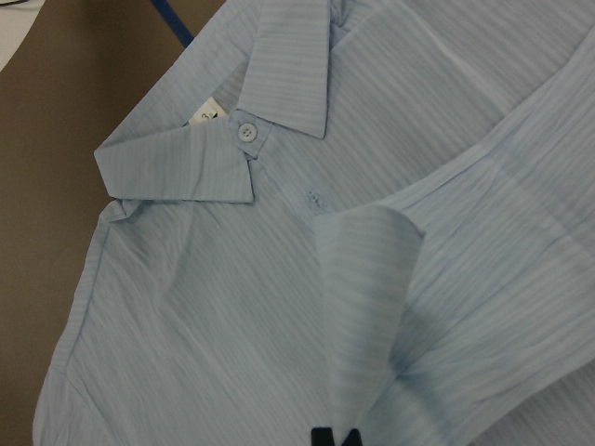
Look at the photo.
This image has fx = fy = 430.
When the surface at column 324, row 183 and the surface at column 36, row 106 are compared by distance to the camera, the closer is the surface at column 324, row 183.
The surface at column 79, row 357 appears at a camera distance of 34.7 centimeters.
The depth of the surface at column 419, row 171 is 25.4 centimeters.
The camera is separated from the surface at column 279, row 59 by 28.5 centimeters.
The range from the camera to the surface at column 574, row 46 is 22.6 centimeters.
